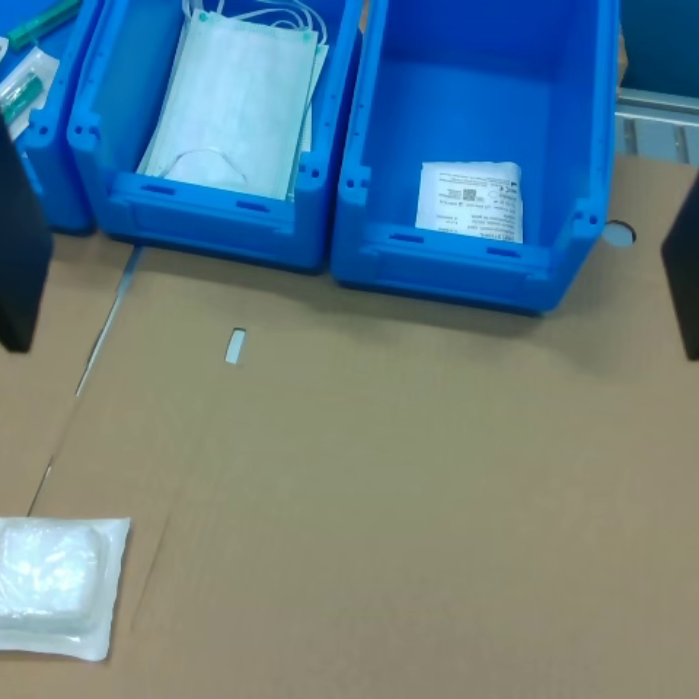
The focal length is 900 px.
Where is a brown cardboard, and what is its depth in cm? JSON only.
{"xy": [424, 498], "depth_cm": 51.5}
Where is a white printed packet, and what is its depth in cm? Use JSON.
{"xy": [35, 581], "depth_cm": 44.5}
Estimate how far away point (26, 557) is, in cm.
45.1
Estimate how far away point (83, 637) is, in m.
0.45
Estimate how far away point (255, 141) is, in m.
0.63
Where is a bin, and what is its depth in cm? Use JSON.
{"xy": [485, 80], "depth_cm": 68.2}
